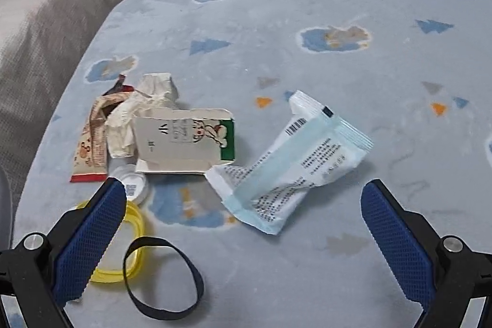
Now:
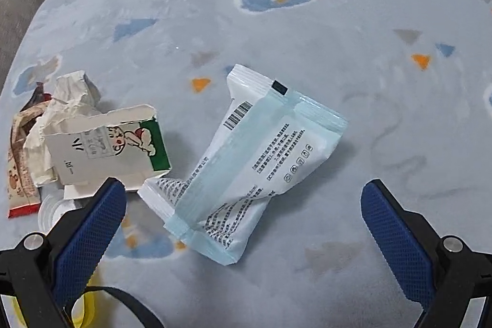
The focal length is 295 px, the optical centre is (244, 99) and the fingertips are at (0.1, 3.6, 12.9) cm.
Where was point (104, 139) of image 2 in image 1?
[187, 128]
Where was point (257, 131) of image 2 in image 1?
[308, 140]
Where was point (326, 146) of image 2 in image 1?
[355, 158]
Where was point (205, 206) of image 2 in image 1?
[259, 189]
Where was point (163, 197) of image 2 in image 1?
[225, 180]
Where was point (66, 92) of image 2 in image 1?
[151, 87]
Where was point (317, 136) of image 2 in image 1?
[350, 151]
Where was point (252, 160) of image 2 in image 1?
[302, 159]
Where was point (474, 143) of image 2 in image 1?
[470, 178]
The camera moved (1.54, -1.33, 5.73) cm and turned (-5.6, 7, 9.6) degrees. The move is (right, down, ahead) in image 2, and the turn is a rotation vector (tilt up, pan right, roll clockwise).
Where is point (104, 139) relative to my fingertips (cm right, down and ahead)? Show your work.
In image 1: (187, 128)
Lens distortion: too large to triangulate
Depth by eye ~ 16.0 cm
Right of the camera ~ -8.4 cm
Down from the camera ~ 2.4 cm
Offset = (right, down, depth) - fingertips = (-8.4, 2.4, 16.0) - (0.1, 3.6, 12.9) = (-8.5, -1.2, 3.1) cm
Is that point where the fingertips would close? no
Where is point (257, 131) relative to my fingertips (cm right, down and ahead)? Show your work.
In image 1: (308, 140)
Lens distortion: small
With the camera's turn undone = (308, 140) rotated by (5.6, -7, -9.6) degrees = (274, 103)
Disparity in y = 103 - 131 = -28 px
Pixels from centre = 103 - 99 = 4 px
Depth = (focal length * move down - pixels from centre * move ahead) / disparity = (295 * (-1.33) - 4 * 5.73) / (-28) = (-392.35 - 22.92) / (-28) = -415.27 / (-28) = 14.8 cm
Right of the camera = (x - centre x) * depth / focal length = (257 - 244) * 14.8 / 295 = 0.7 cm
Down from the camera = (y - centre y) * depth / focal length = (131 - 99) * 14.8 / 295 = 1.6 cm
Offset = (right, down, depth) - fingertips = (0.7, 1.6, 14.8) - (0.1, 3.6, 12.9) = (0.6, -2.0, 1.9) cm
Is that point where the fingertips would close? no
